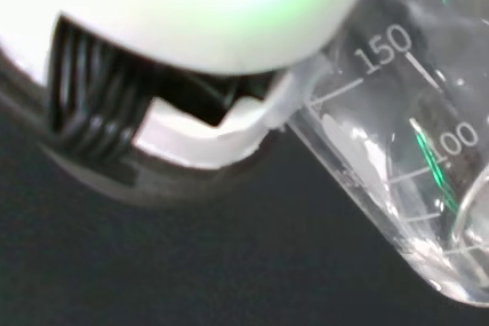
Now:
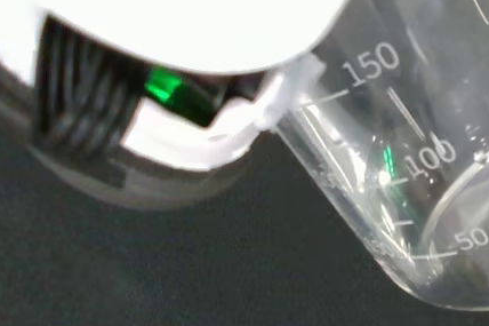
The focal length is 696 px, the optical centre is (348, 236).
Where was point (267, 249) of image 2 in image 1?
[285, 289]
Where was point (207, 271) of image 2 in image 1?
[224, 320]
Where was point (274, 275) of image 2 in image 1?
[296, 314]
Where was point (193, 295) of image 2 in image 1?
out of view
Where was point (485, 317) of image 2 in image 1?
out of view
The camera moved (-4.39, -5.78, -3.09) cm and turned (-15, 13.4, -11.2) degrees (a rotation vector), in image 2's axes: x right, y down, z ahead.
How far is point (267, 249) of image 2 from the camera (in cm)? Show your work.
Same point in image 1: (285, 289)
Lens distortion: small
Without the rotation = (285, 289) rotated by (15, -13.4, 11.2) degrees = (120, 72)
Parallax in y = 72 − 249 = -177 px
Pixels from centre = 72 − 236 = -164 px
Depth = (focal length × move down − pixels from centre × move ahead) ÷ parallax = (696 × (-5.78) − (-164) × (-3.09)) ÷ (-177) = (-4022.88 − 506.76) ÷ (-177) = -4529.64 ÷ (-177) = 25.6 cm
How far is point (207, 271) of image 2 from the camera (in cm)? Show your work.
Same point in image 1: (224, 320)
Lens distortion: small
Without the rotation = (224, 320) rotated by (15, -13.4, 11.2) degrees = (47, 91)
Parallax in y = 91 − 271 = -180 px
Pixels from centre = 91 − 236 = -145 px
Depth = (focal length × move down − pixels from centre × move ahead) ÷ parallax = (696 × (-5.78) − (-145) × (-3.09)) ÷ (-180) = (-4022.88 − 448.05) ÷ (-180) = -4470.93 ÷ (-180) = 24.8 cm
